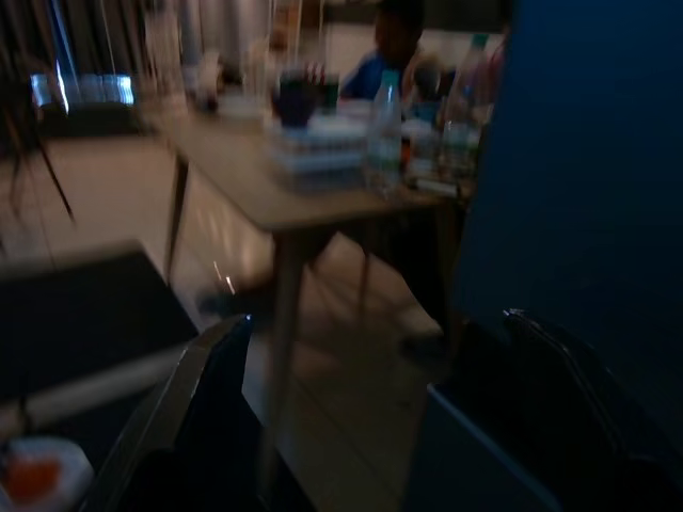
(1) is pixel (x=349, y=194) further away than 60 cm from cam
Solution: Yes.
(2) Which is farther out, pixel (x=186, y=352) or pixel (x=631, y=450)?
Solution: pixel (x=186, y=352)
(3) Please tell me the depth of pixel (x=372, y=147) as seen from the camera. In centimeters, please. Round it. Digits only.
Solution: 88
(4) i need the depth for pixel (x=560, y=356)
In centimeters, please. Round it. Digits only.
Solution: 8
